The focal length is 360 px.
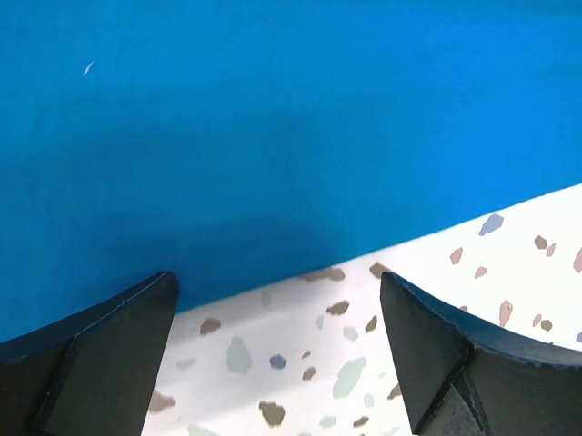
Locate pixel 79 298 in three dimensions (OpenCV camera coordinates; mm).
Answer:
(-89, 32, 143)

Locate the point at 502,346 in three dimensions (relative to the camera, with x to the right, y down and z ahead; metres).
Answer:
(0.043, 0.026, 0.074)

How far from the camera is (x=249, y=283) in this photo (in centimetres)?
16.8

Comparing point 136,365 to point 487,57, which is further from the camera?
point 487,57

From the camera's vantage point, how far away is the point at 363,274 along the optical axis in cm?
18.9

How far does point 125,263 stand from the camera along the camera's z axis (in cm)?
14.6

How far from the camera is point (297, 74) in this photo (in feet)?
0.506

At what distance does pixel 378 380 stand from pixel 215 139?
6.45 inches

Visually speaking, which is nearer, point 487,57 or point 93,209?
point 93,209

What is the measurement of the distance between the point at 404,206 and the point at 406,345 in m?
0.089

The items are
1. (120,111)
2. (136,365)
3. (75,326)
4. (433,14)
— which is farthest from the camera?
(433,14)

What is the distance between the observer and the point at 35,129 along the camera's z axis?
127mm

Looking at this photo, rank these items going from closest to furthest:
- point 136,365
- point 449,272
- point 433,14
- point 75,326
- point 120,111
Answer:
point 75,326, point 136,365, point 120,111, point 433,14, point 449,272

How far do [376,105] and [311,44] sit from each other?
0.042 meters

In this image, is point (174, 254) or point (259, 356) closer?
point (174, 254)

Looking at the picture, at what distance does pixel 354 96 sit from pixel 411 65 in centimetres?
3.5

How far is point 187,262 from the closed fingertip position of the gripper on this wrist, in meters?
0.041

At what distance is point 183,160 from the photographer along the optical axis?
0.146 m

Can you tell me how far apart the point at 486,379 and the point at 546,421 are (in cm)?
1.2

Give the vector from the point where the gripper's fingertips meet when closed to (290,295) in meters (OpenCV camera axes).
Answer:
(0.005, 0.013, 0.029)

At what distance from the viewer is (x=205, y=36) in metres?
0.139

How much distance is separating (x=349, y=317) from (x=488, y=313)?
10.3cm

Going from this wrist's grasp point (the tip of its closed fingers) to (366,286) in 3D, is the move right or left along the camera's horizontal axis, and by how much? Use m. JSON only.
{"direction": "right", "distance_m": 0.046}

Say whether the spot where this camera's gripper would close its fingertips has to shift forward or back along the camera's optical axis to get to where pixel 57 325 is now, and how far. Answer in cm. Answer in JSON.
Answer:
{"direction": "back", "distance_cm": 5.9}

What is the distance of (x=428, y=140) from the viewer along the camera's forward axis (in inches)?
7.23

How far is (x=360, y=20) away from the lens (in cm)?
15.9

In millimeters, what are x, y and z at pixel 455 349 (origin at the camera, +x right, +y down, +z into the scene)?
(37, 30, 82)
